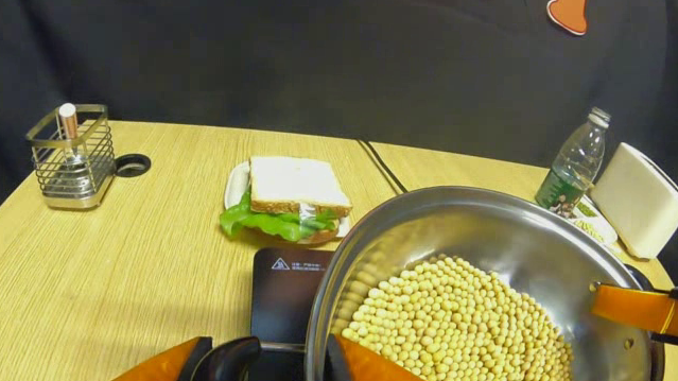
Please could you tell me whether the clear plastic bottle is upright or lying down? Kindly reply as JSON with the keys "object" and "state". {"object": "clear plastic bottle", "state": "upright"}
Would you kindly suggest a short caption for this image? Robot grippers with a pan of soybeans
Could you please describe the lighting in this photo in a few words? Bright on the tabletop, dark backdrop
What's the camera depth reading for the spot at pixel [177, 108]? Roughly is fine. 0.55 m
